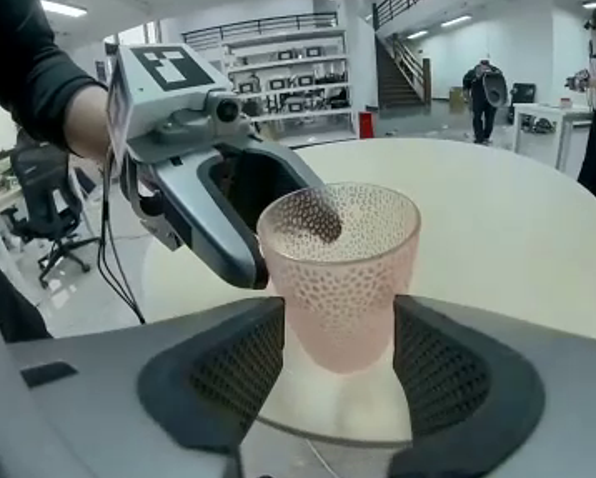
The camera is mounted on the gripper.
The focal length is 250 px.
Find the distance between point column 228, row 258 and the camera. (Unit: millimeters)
Close to 130 millimeters.
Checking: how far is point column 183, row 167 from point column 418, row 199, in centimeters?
They're about 49.2 centimeters apart.
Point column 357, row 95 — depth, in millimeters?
Looks like 3586 millimeters.
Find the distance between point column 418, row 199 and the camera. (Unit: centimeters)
The depth is 50.7 centimeters.
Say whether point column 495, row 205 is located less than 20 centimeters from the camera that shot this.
No.
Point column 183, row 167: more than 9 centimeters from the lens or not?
Yes.
